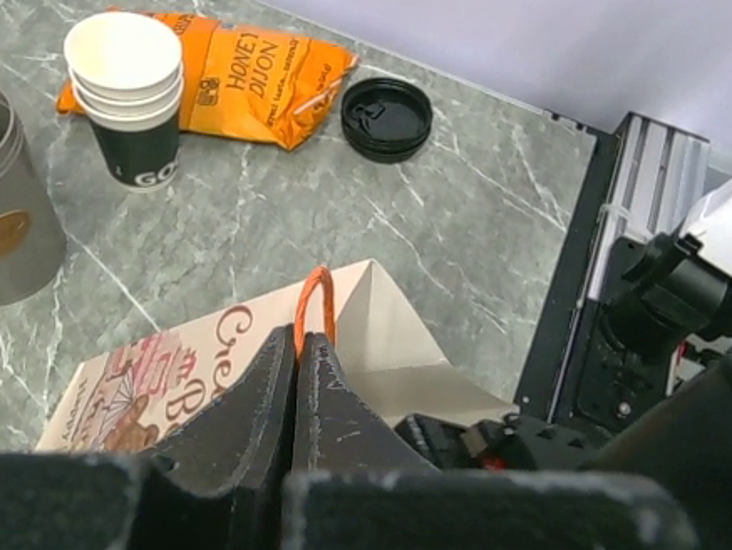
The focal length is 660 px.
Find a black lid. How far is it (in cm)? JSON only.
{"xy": [386, 109], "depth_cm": 67.2}
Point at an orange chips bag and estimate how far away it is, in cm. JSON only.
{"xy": [258, 84], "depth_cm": 66.1}
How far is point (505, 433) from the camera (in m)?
0.202
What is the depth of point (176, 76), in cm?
51.6
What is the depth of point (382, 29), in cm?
80.2
